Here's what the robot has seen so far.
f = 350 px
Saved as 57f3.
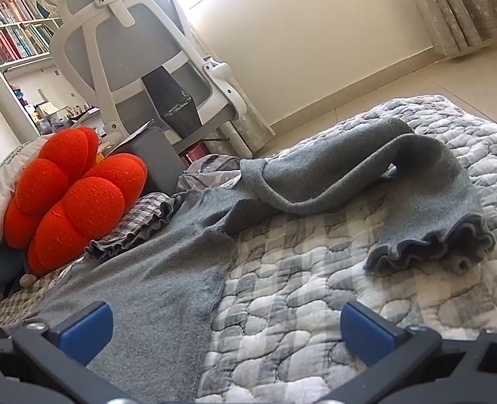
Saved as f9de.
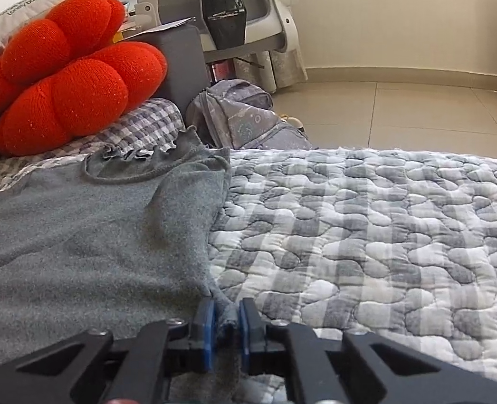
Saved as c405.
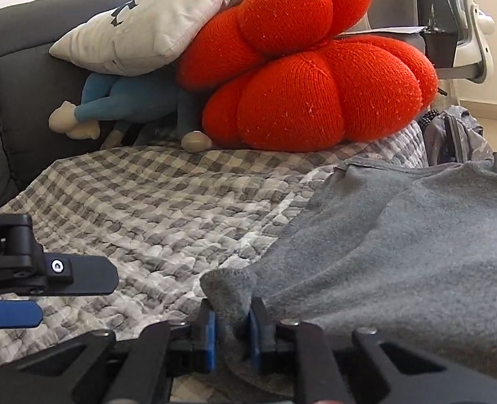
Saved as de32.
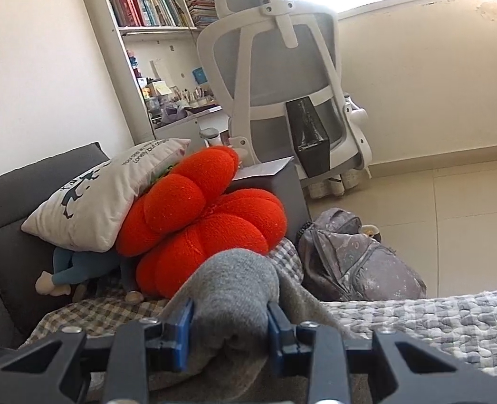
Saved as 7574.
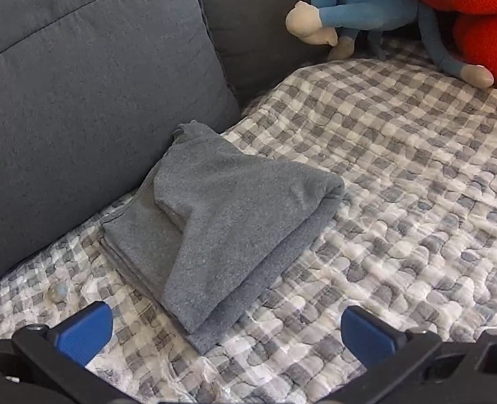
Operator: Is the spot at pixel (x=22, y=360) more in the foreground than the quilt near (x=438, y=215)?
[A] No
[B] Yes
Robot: B
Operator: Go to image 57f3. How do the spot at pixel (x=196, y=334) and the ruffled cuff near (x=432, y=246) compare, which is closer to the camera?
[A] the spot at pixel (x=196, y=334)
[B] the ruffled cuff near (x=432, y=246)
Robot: B
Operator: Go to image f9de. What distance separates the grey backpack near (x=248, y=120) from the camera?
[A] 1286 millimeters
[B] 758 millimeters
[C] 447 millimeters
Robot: B
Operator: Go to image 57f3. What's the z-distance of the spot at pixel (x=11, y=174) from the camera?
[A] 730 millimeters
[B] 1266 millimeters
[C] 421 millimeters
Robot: A
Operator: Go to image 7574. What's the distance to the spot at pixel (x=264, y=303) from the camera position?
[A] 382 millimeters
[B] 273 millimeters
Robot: B
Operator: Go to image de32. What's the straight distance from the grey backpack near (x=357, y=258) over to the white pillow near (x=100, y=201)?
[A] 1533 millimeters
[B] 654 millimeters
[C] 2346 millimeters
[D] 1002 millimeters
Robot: B
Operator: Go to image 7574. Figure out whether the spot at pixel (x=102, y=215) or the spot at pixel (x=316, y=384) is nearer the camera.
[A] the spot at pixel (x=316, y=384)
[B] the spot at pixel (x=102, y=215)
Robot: A
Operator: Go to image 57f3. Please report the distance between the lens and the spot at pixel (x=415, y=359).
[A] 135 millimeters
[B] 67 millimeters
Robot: B
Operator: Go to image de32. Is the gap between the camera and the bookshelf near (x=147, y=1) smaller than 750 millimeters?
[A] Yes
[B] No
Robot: B
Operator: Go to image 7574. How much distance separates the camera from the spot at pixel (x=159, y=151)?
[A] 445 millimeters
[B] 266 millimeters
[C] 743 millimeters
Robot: A
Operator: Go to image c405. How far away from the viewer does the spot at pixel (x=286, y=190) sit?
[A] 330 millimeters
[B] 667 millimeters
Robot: A
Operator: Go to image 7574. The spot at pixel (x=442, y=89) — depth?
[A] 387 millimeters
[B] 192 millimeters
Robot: A
